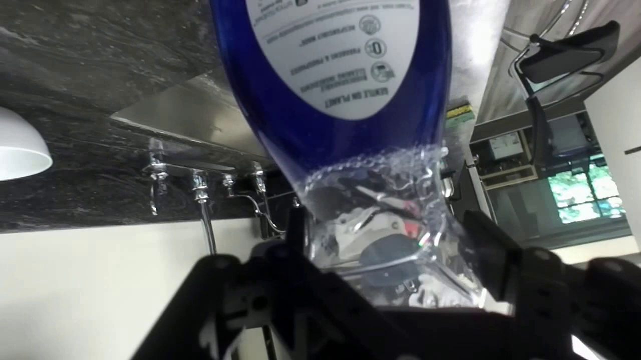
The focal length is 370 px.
How far into the scene is the bottle at column 345, row 135, counting from the camera, in cm?
13.8
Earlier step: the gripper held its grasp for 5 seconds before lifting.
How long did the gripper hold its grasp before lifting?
It held its grasp for 5 seconds before lifting.
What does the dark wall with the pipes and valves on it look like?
Dark, marble-like and shiny
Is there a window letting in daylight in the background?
Yes, there is.
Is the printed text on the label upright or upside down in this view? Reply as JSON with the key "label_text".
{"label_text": "upside down"}
